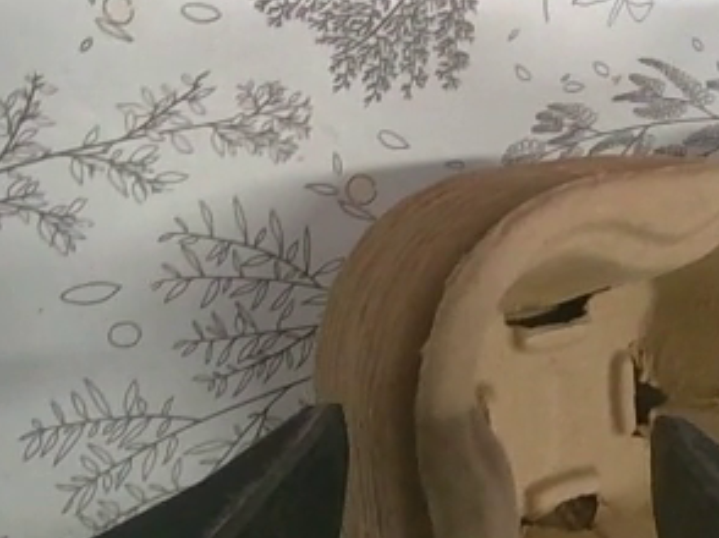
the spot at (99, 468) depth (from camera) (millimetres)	215
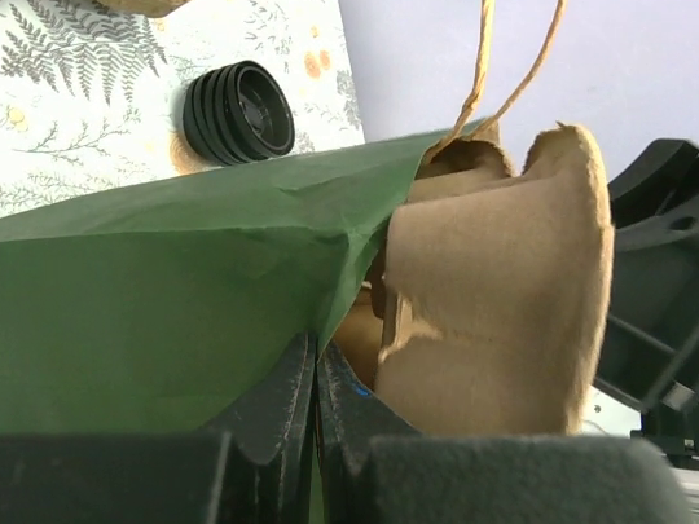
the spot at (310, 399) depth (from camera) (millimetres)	98
